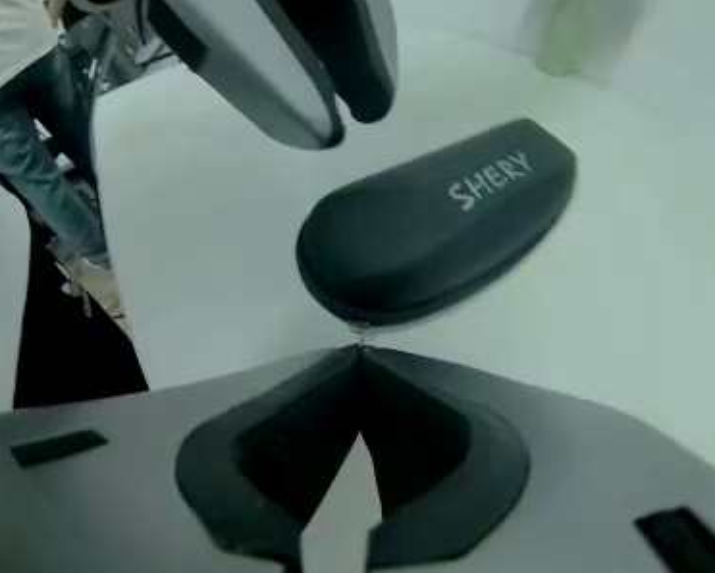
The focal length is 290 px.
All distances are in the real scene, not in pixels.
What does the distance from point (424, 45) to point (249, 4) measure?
0.450 m

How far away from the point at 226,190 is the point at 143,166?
9.7cm

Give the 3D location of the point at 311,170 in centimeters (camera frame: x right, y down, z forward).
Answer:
(-3.5, -8.5, 20.3)

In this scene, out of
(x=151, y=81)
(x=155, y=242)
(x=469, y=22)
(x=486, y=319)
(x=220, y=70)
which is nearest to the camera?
(x=220, y=70)

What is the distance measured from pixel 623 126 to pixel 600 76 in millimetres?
137

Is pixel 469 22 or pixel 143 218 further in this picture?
pixel 469 22

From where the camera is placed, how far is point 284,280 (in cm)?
15.8

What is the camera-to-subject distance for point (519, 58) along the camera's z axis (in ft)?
1.090

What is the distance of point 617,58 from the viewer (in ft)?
0.807

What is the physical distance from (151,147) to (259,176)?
0.130 metres

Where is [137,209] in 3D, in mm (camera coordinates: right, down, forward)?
(-163, -48, 182)

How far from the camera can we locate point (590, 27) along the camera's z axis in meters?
0.241

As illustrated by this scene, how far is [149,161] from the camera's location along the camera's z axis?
0.209m

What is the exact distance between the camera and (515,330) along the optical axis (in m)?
0.142

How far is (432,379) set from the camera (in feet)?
0.305

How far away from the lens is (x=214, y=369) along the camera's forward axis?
13.5 centimetres

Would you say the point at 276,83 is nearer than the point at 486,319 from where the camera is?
Yes

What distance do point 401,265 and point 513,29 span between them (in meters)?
0.515

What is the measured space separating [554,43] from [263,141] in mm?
410

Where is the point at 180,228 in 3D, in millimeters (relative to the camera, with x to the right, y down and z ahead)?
(-117, -33, 174)

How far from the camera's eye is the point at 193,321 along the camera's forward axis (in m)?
0.146

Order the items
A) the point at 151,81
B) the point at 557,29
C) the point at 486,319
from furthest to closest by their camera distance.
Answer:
the point at 151,81, the point at 557,29, the point at 486,319

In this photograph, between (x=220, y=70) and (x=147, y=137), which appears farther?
(x=147, y=137)
